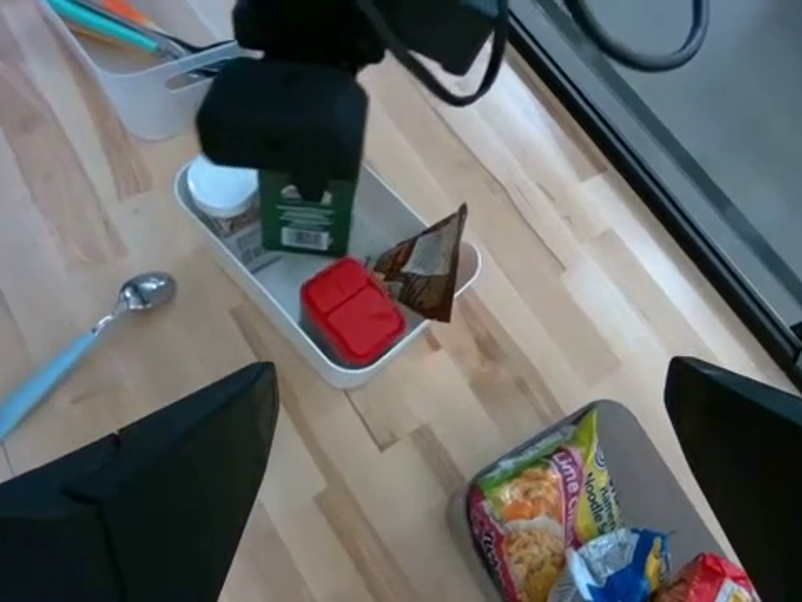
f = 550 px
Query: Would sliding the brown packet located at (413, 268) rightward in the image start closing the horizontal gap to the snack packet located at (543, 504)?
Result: Yes.
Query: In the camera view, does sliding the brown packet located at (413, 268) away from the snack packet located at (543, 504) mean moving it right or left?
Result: Left.
